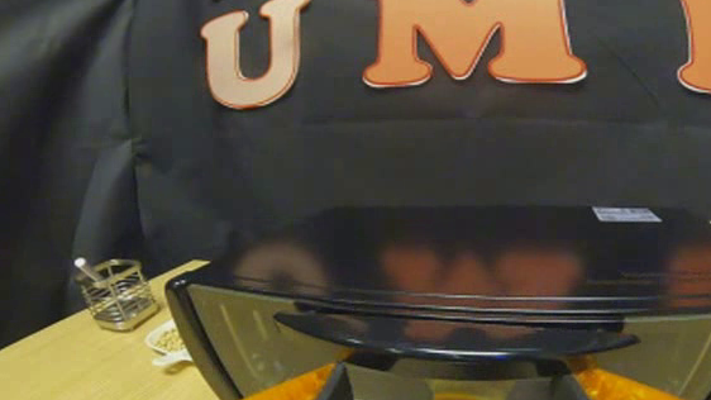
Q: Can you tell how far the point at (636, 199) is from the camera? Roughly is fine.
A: 21 in
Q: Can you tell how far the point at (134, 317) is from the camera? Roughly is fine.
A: 23 in
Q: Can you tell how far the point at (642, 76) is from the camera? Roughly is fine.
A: 19 in
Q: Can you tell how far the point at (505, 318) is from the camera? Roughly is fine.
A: 6 in
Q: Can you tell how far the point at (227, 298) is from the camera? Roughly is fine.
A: 8 in
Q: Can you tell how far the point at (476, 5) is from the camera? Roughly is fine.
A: 22 in
